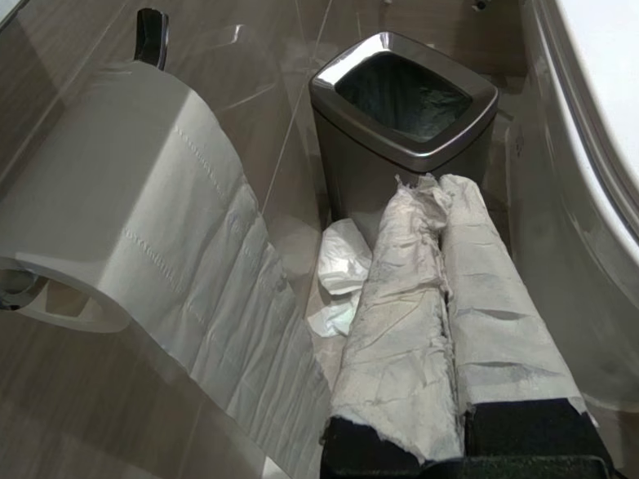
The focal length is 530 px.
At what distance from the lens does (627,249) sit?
0.38 metres

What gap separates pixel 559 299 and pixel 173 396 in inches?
17.91

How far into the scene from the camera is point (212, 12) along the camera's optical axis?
0.45 metres

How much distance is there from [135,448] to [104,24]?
29.6 cm

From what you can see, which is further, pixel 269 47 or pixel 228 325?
pixel 269 47

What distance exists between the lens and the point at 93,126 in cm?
22.3

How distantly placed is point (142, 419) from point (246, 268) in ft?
0.60

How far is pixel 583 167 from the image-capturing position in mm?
425

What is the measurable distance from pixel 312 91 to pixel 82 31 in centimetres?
42.4

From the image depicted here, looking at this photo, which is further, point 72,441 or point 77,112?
point 72,441

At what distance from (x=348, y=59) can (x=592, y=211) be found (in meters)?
0.43

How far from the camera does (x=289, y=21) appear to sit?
0.66 m

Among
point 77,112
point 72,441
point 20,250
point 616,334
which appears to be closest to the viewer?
point 20,250

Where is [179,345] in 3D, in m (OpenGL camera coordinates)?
(-0.063, -0.048, -0.251)

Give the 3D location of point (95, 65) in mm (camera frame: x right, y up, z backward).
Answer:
(-126, 99, -315)

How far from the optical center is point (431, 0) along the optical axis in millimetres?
1003

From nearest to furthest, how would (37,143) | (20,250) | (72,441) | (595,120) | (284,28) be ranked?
(20,250)
(37,143)
(72,441)
(595,120)
(284,28)

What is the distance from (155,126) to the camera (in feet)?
0.75

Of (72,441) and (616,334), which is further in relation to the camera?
(616,334)

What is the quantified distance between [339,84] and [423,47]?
13.3 cm

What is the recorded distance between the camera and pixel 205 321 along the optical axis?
273 mm

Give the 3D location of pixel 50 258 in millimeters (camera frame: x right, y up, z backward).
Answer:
(-91, -6, -193)

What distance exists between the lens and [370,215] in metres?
0.80
